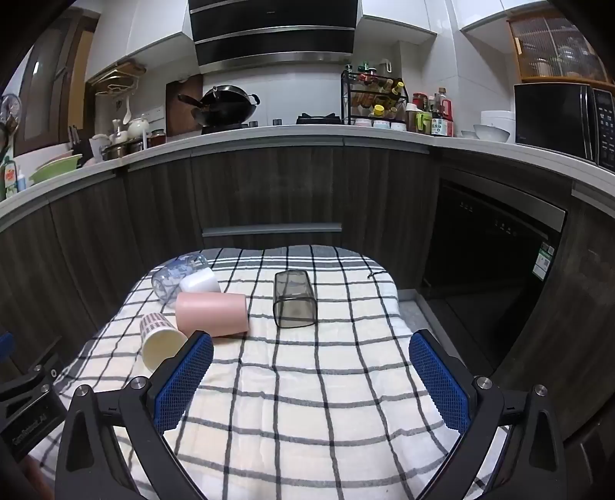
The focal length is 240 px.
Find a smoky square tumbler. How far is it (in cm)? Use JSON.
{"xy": [293, 299], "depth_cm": 33.9}
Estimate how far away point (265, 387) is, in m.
0.260
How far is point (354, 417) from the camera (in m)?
0.221
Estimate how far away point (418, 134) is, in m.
0.736
